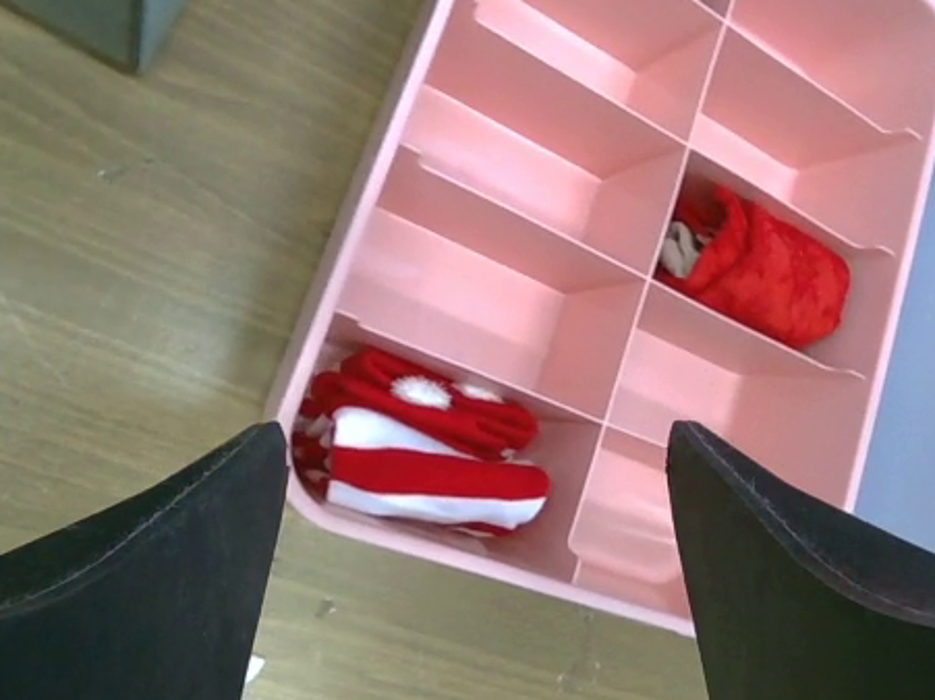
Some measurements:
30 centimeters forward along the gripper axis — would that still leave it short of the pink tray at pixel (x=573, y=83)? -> No.
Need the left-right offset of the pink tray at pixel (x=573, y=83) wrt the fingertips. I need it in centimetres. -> Right: 3.3 centimeters.
